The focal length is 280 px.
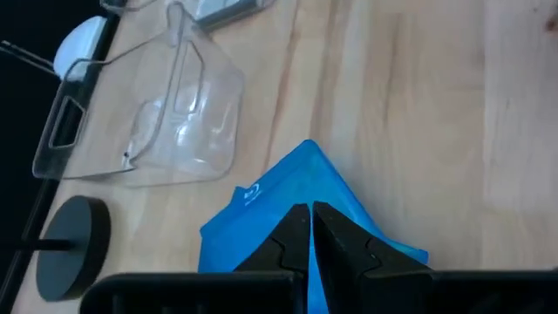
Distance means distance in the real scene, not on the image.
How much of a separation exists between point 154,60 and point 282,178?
0.401m

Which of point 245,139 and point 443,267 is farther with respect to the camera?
point 245,139

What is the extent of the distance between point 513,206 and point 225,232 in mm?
223

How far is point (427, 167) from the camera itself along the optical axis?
0.219m

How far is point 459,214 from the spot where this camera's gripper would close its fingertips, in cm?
14.9

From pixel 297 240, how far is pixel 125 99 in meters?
0.558

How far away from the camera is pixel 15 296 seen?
50.8 centimetres

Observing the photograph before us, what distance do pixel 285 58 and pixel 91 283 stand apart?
16.27 inches

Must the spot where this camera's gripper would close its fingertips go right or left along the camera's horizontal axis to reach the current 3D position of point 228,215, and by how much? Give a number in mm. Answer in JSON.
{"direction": "left", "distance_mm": 60}

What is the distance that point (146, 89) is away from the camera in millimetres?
497

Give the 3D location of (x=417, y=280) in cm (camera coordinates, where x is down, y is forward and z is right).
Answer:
(1.7, 4.0, 1.9)

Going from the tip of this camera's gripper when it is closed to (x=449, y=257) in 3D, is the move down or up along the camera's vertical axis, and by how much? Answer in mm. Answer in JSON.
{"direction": "down", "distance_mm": 49}

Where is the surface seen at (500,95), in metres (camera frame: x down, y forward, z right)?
(-0.048, 0.207, 0.162)

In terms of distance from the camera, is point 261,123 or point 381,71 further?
point 261,123

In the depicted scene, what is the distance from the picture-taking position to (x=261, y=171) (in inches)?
12.10

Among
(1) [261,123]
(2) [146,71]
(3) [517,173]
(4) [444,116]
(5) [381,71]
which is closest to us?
(3) [517,173]

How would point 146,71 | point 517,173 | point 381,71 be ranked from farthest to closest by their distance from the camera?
point 146,71 → point 381,71 → point 517,173

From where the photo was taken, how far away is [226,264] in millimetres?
250

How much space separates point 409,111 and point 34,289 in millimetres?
654

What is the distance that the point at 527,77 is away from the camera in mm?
201

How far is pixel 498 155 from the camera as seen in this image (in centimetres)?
19.7

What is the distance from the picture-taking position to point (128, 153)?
0.463m

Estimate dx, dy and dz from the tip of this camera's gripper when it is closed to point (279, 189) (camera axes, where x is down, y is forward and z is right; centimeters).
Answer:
(0.6, 13.6, -1.2)

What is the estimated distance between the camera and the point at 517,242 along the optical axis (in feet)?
0.586

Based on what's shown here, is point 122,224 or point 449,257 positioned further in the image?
point 122,224

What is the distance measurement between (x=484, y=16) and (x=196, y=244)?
35.5 cm

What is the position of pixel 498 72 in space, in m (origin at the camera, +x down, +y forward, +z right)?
(-0.066, 0.212, 0.164)
